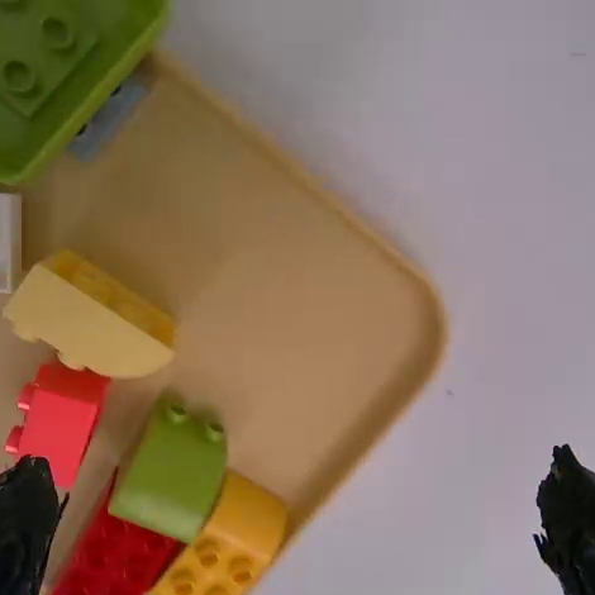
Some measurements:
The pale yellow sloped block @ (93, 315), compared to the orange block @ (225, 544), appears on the left side in the image.
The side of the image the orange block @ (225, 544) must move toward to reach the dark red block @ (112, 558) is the left.
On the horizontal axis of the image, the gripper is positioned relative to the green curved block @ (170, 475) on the right.
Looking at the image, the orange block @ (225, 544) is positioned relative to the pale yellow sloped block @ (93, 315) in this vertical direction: down.
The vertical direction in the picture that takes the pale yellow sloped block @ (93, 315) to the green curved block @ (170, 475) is down.
